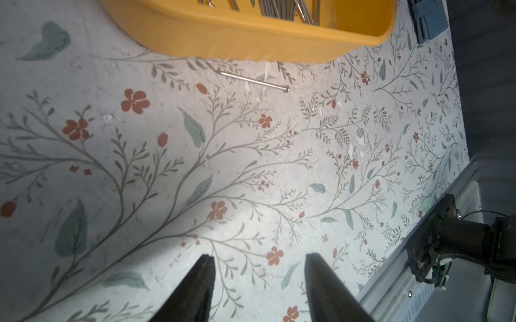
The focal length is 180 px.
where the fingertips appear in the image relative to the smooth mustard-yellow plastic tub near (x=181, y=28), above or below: Below
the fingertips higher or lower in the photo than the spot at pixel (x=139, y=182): Lower
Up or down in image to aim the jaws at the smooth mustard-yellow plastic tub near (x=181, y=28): Up
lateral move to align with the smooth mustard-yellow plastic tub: Left by 0.040 m
